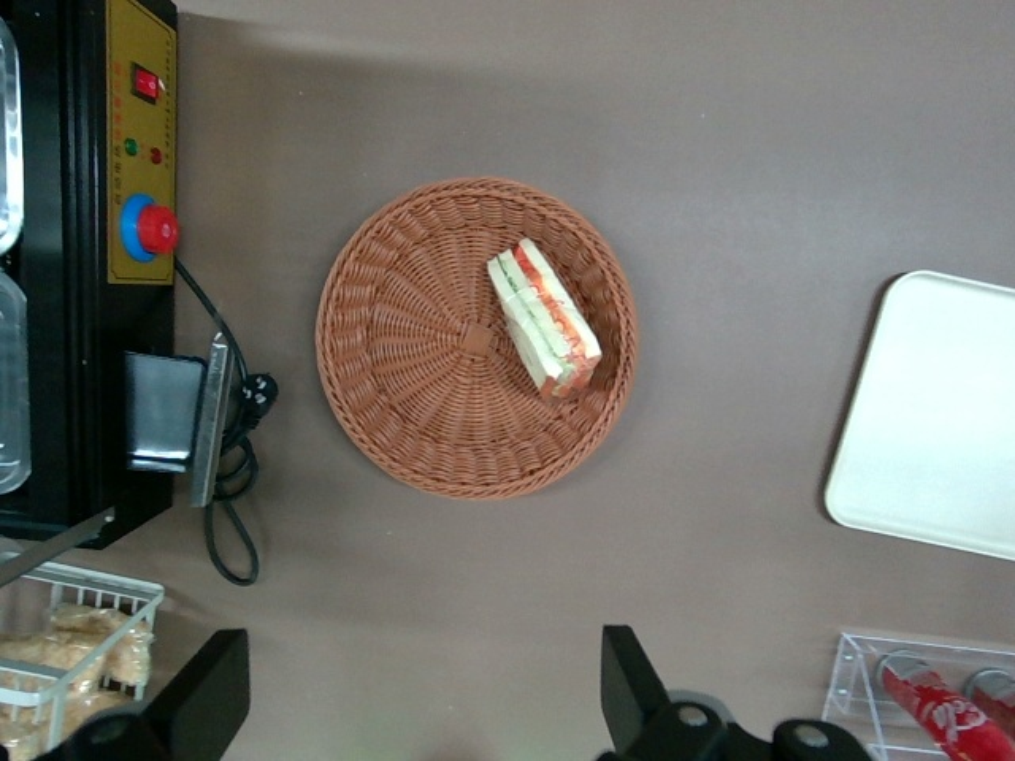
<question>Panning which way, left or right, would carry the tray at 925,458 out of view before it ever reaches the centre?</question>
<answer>left</answer>
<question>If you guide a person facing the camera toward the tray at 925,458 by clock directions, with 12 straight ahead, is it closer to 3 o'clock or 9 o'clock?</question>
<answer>9 o'clock</answer>
